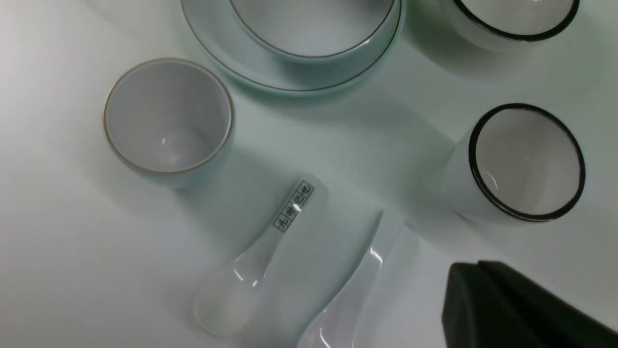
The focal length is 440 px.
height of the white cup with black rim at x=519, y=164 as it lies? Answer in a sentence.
In this pose, the height of the white cup with black rim at x=519, y=164 is 8.2 centimetres.
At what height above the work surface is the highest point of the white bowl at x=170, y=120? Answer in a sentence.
The top of the white bowl at x=170, y=120 is 8.1 centimetres above the work surface.
